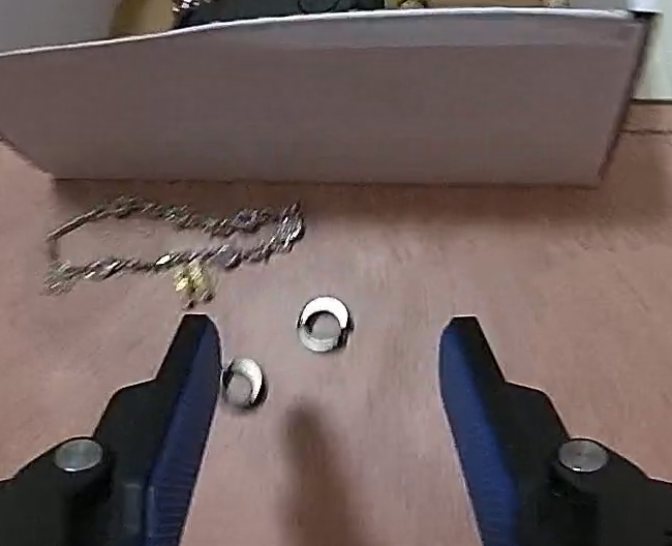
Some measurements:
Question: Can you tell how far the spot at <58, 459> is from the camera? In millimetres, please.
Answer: 76 millimetres

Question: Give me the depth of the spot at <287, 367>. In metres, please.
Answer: 0.169 metres

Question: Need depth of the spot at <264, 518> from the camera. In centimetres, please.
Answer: 15.6 centimetres

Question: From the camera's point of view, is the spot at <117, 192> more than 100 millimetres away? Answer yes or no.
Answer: yes

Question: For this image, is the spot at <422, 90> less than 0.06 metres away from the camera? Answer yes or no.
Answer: no

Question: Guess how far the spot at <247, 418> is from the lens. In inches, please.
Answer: 6.5 inches

